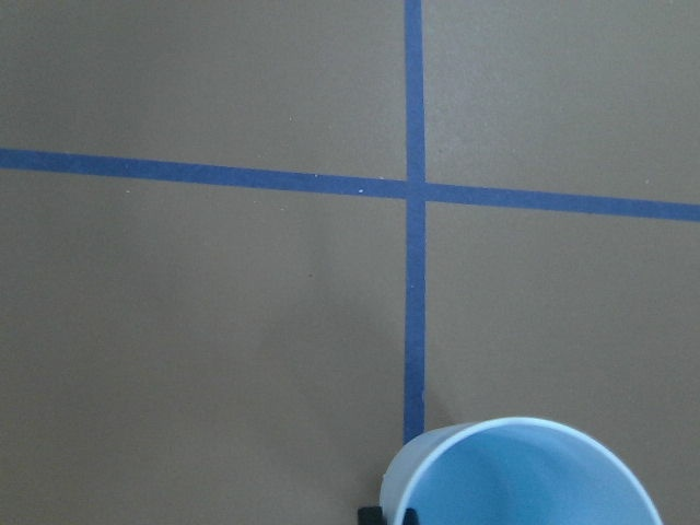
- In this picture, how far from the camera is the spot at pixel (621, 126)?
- 283 mm.
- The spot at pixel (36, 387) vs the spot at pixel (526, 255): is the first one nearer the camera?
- Yes.
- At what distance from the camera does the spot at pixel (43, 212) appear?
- 236 mm.
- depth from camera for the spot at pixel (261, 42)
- 267 mm.
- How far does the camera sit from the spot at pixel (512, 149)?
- 272 mm.
